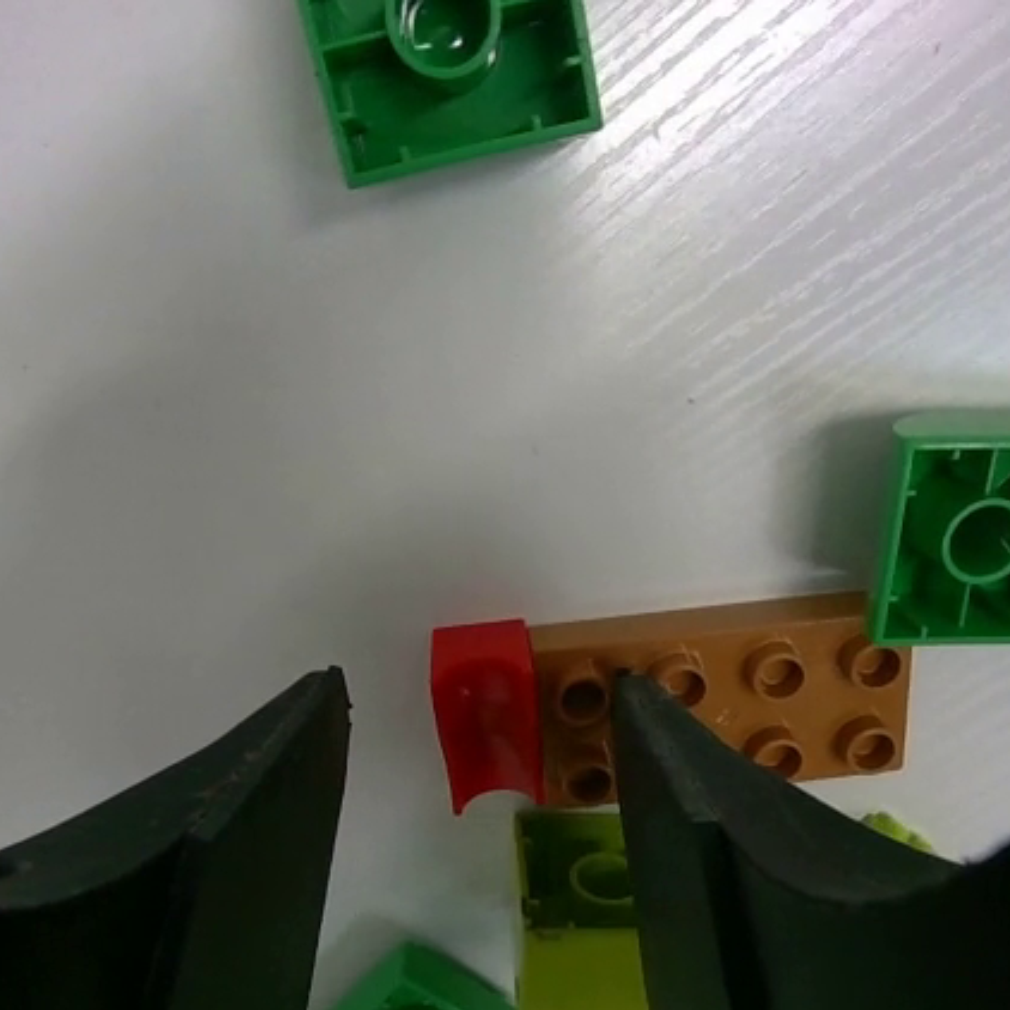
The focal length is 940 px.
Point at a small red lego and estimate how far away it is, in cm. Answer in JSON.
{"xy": [479, 664], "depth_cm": 14.3}
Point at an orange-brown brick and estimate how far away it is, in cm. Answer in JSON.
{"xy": [783, 676], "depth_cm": 15.6}
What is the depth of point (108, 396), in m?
0.140
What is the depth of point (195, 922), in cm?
8.0
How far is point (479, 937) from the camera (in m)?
0.182
